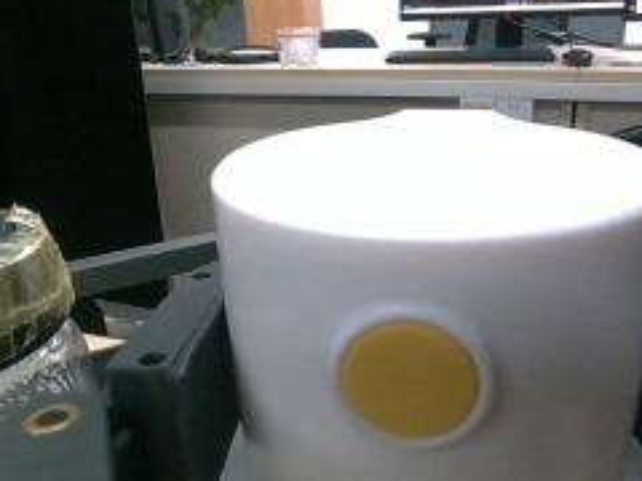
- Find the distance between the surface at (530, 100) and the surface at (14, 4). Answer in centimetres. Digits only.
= 117.3
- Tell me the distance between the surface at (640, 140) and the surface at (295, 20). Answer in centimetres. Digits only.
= 352.8
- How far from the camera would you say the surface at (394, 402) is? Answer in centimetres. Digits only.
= 6.0
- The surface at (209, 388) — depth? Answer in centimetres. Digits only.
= 8.1
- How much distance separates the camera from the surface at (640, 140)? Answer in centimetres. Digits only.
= 69.1
